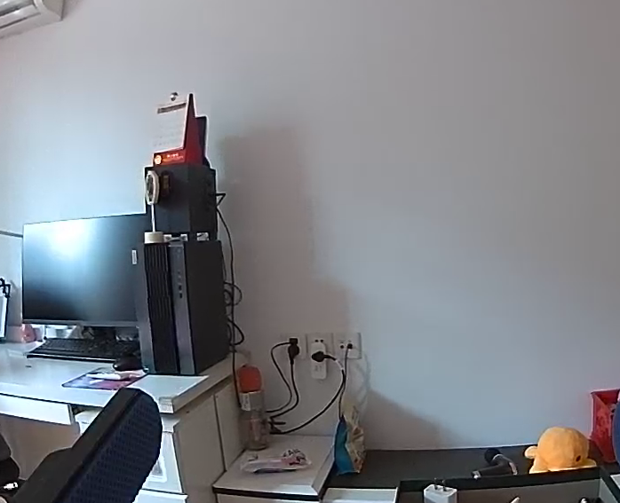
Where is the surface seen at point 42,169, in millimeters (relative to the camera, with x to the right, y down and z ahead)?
(-1066, -309, 1964)

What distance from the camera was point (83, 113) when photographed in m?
1.92

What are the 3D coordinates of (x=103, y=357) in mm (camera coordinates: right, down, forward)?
(-660, 336, 1629)

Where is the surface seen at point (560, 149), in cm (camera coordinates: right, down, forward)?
(76.2, -31.4, 153.4)

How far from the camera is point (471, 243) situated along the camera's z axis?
159.7 centimetres

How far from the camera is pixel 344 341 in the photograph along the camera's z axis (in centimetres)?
168.5

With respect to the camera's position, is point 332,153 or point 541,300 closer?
point 541,300

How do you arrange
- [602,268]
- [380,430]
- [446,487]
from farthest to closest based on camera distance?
[380,430] > [602,268] > [446,487]

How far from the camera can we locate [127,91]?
1.87 m

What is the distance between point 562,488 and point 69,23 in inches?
88.62

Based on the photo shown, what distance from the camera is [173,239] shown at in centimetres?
147.3

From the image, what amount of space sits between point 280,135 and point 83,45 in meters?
0.94

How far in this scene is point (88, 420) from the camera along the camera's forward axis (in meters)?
1.29

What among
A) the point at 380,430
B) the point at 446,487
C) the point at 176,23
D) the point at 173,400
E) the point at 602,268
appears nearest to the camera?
the point at 446,487

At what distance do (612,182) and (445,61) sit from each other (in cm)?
65.2

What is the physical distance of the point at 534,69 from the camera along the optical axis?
1551 millimetres

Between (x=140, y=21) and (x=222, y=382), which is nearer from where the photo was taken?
(x=222, y=382)

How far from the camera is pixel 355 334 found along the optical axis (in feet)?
5.50

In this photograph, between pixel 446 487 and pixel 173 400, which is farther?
pixel 173 400

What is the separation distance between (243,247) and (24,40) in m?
1.39

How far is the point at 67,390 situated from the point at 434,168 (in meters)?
1.24

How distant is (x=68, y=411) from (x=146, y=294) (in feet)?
1.26

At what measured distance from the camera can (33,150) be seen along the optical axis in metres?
1.98
